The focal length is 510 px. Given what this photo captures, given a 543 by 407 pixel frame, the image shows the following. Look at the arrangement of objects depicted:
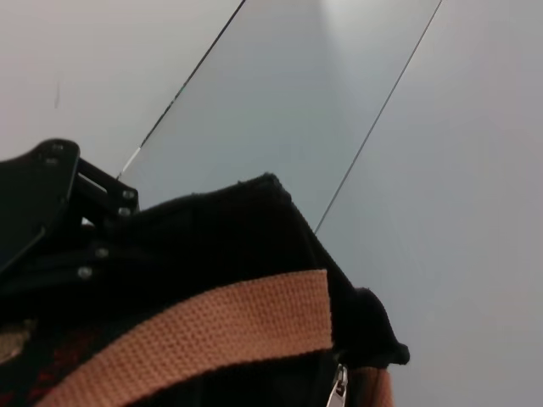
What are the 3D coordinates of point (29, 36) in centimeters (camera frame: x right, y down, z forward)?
(-34.2, -23.2, 71.6)

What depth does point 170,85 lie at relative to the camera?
35.04 inches

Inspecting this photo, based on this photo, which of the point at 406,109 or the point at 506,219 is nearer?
the point at 506,219

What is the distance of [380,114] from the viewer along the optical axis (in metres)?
0.670

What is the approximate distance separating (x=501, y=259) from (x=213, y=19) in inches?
25.24

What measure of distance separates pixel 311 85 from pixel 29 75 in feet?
1.315

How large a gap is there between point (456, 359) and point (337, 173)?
0.269 m

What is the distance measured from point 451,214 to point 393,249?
0.238 ft

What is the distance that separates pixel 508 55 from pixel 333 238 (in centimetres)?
30.9

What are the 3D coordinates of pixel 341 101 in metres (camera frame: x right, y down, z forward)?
(0.089, -0.143, 0.710)

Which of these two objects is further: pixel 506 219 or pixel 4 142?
pixel 4 142

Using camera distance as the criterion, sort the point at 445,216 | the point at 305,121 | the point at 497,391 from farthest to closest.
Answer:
the point at 305,121 > the point at 445,216 > the point at 497,391

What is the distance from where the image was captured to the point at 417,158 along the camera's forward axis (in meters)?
0.609

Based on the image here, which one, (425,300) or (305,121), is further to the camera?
(305,121)

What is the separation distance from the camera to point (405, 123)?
0.645 m

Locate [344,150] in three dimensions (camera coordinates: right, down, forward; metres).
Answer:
(0.087, -0.070, 0.663)

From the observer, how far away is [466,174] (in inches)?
22.52

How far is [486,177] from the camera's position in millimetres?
558

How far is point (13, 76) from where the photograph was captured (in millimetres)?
717

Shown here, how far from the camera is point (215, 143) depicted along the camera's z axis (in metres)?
0.777

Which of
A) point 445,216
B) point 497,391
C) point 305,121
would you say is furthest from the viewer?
point 305,121

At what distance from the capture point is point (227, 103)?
809 millimetres

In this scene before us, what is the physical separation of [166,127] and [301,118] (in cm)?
24.8
